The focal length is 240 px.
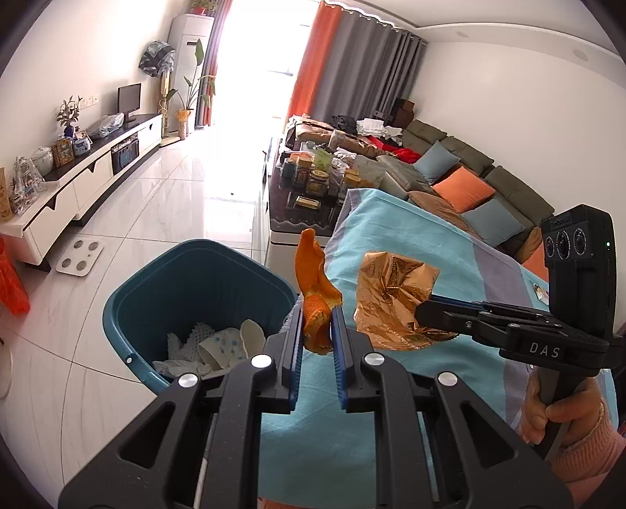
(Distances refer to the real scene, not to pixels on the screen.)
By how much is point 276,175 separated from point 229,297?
3.186 ft

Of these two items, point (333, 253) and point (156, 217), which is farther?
point (156, 217)

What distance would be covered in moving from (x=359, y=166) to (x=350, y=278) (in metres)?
0.942

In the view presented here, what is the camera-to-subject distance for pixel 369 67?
2682mm

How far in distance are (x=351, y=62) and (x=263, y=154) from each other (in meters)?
1.954

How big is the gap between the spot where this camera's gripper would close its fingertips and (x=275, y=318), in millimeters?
188

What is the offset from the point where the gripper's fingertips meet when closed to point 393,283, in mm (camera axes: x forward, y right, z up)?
(43, 58, 11)

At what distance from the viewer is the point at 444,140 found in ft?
6.812

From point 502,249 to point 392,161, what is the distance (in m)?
1.250

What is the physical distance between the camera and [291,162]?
1.115 metres

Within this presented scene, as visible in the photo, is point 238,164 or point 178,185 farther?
point 238,164

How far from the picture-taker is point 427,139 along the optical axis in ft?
7.442

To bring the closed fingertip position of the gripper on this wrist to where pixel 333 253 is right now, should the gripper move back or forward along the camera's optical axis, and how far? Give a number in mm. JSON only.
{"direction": "forward", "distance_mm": 154}

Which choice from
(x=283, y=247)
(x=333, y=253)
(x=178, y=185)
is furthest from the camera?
(x=178, y=185)

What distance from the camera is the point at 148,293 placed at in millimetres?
242

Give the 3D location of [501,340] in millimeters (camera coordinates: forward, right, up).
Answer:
(98, 104, -50)

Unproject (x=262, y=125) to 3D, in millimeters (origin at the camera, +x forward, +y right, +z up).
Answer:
(3148, -794, 1855)

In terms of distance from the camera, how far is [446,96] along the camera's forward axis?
2.253 meters

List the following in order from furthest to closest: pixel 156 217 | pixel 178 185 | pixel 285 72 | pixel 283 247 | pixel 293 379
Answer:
pixel 285 72
pixel 178 185
pixel 156 217
pixel 283 247
pixel 293 379

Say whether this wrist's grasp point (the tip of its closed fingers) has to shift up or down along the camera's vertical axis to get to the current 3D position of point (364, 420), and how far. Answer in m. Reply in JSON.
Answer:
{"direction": "down", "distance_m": 0.081}

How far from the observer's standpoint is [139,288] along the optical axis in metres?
0.224

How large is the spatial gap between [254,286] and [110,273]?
3.614 feet

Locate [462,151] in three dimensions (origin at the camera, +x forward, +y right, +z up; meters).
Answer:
(1.854, 1.401, 0.958)

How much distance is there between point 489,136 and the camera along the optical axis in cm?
172.6

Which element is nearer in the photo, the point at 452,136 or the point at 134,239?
the point at 134,239

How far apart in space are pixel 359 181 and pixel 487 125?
6.283ft

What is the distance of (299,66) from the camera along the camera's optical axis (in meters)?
2.565
